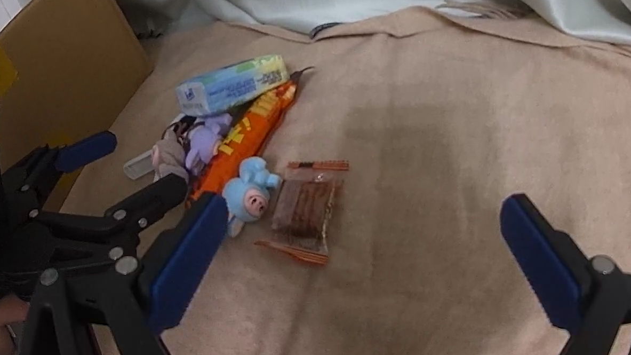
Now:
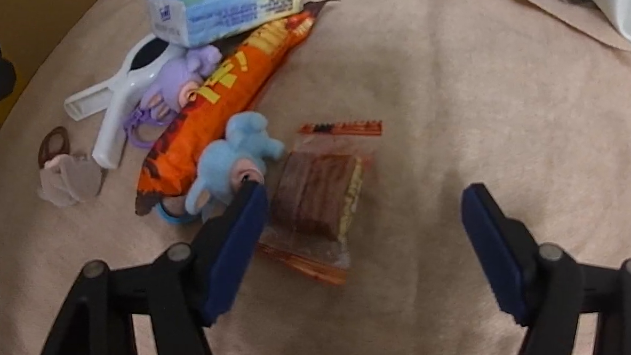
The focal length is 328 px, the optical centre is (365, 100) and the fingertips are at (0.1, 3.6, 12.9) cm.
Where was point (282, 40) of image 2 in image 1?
[274, 105]
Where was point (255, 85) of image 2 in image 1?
[259, 139]
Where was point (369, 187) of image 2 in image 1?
[339, 198]
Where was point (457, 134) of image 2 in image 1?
[405, 150]
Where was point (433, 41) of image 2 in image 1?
[390, 83]
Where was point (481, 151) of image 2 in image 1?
[424, 160]
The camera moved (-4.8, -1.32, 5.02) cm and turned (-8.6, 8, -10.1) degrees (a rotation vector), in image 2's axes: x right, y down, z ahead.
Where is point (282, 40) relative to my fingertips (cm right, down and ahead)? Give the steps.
Same point in image 1: (274, 105)
Lens distortion: small
Corrected for the turn = (274, 105) rotated by (8.6, -8, 10.1) degrees = (226, 33)
Shift in x = 226 - 282 = -56 px
Pixels from centre = 226 - 365 = -139 px
Depth = (focal length · move right - pixels from centre · move ahead) / shift = (328 · (-4.8) - (-139) · 5.02) / (-56) = (-1574.4 - (-697.78)) / (-56) = -876.62 / (-56) = 15.7 cm
Right of the camera ≈ -4.0 cm
Down from the camera ≈ -3.0 cm
From the fingertips = (right, down, depth) - fingertips = (-4.0, -3.0, 15.7) - (0.1, 3.6, 12.9) = (-4.1, -6.6, 2.8) cm
Between the fingers? no
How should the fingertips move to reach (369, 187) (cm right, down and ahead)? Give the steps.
Same point in image 1: (339, 198)
Lens distortion: small
Corrected for the turn = (339, 198) rotated by (8.6, -8, 10.1) degrees = (281, 138)
Shift in x = 281 - 369 = -88 px
Pixels from centre = 281 - 365 = -84 px
Depth = (focal length · move right - pixels from centre · move ahead) / shift = (328 · (-4.8) - (-84) · 5.02) / (-88) = (-1574.4 - (-421.68)) / (-88) = -1152.72 / (-88) = 13.1 cm
Right of the camera = (x - centre x) · depth / focal length = (369 - 365) · 13.1 / 328 = 0.2 cm
Down from the camera = (y - centre y) · depth / focal length = (187 - 100) · 13.1 / 328 = 3.5 cm
From the fingertips = (right, down, depth) - fingertips = (0.2, 3.5, 13.1) - (0.1, 3.6, 12.9) = (0.1, -0.1, 0.2) cm
Between the fingers? yes
